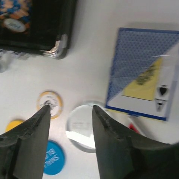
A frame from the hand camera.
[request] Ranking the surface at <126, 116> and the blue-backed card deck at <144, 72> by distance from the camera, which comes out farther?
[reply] the surface at <126, 116>
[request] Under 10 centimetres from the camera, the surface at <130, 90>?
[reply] no
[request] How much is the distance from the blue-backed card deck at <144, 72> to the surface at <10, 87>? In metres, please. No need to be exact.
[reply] 0.20 metres
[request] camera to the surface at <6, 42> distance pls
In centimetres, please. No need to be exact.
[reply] 19 centimetres
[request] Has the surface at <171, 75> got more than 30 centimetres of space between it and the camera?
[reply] no
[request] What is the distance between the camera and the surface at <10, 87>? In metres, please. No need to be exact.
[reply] 0.24 metres
